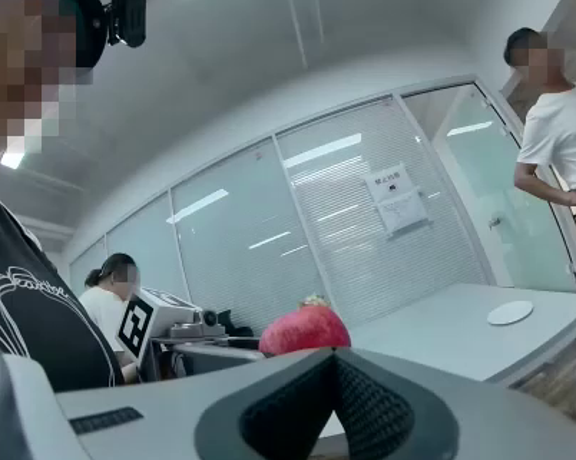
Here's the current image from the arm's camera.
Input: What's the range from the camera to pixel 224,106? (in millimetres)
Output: 2123 mm.
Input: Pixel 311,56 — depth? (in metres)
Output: 1.956 m.
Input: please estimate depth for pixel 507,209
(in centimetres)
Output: 154.0 cm.
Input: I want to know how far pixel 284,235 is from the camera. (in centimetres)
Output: 160.9 cm.
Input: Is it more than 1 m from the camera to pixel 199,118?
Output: Yes.
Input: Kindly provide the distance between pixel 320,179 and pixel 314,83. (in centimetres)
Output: 104.9 cm.
